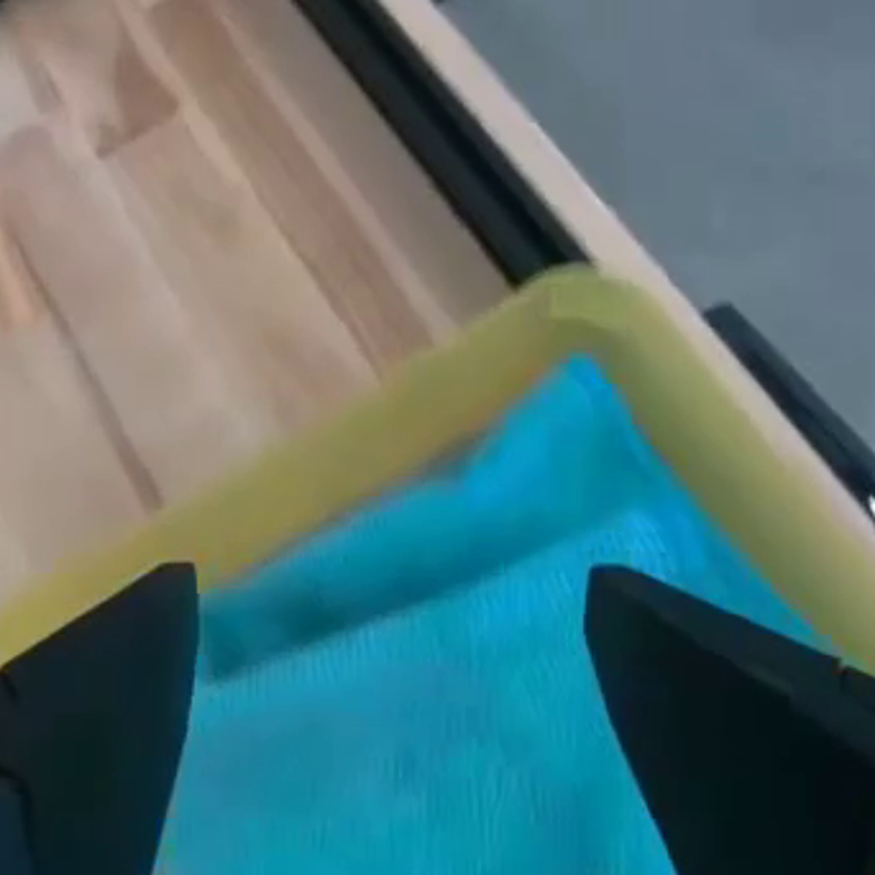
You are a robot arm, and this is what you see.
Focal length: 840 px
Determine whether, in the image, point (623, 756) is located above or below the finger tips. Below.
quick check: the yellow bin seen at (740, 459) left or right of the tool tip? Right.
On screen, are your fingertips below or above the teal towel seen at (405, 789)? Above.
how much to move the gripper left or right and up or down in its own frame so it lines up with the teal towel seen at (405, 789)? 0.4 cm to the right and 7.6 cm down.
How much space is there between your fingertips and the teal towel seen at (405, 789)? Around 9.0 cm.
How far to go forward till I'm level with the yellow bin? Around 8.1 cm.
